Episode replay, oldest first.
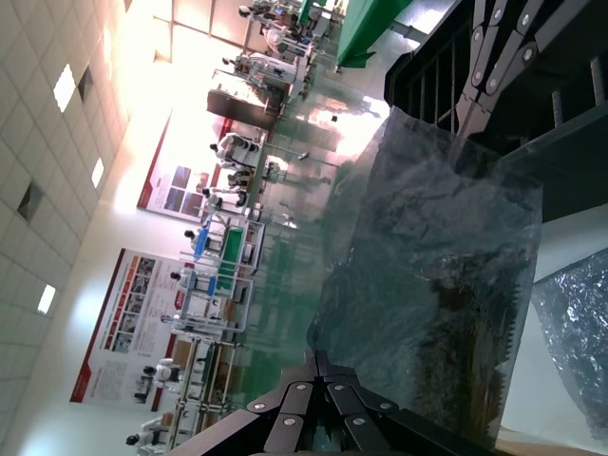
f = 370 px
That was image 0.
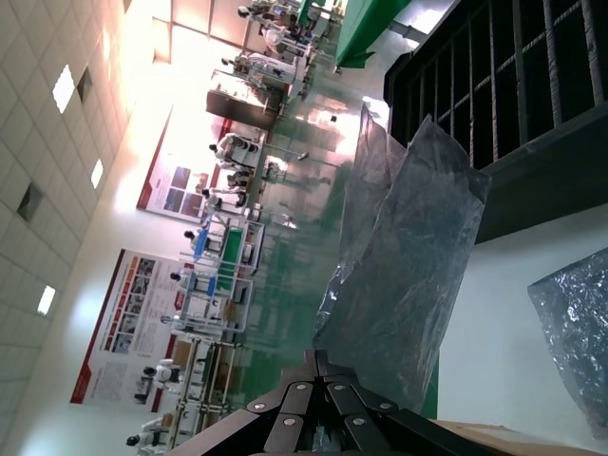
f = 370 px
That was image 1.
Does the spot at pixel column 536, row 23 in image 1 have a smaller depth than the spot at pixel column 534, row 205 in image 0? no
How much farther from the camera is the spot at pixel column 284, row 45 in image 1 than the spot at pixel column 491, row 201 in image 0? 5.79 meters
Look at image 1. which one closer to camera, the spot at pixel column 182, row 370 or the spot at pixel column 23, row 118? the spot at pixel column 23, row 118
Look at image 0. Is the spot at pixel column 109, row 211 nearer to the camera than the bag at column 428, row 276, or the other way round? the bag at column 428, row 276
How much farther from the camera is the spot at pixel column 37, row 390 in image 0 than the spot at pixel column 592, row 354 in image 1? 5.61 meters
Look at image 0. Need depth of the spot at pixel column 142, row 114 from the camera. 7.53 meters
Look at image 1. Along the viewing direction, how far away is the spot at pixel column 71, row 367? 6.23 meters
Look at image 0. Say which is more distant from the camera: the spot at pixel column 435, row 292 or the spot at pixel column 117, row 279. the spot at pixel column 117, row 279
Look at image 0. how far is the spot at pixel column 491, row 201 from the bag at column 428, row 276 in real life 0.05 meters
